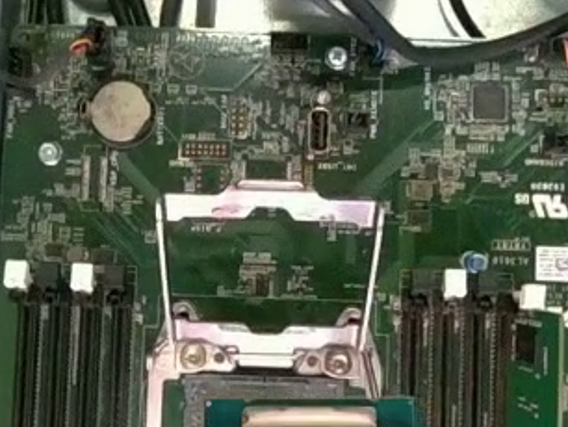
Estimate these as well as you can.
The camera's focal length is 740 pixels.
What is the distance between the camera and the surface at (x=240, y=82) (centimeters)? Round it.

25

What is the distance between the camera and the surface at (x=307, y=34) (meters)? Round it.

0.25

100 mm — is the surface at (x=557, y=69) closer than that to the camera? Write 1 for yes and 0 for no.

0

